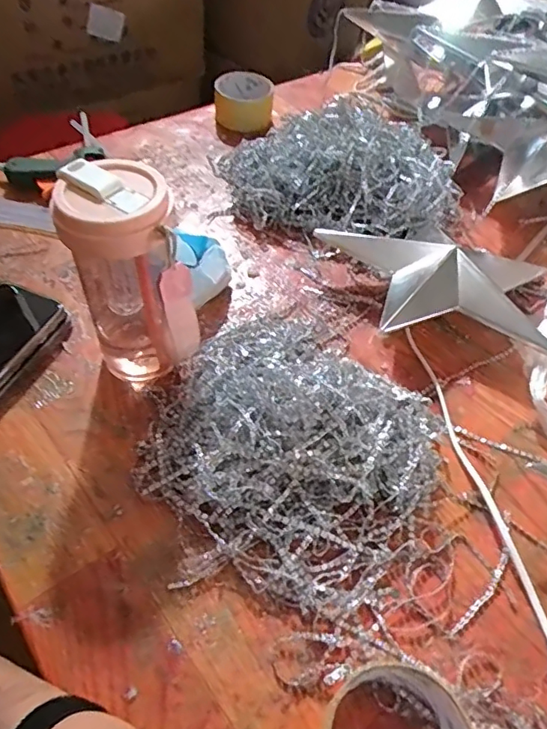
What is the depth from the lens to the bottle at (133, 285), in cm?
44.7
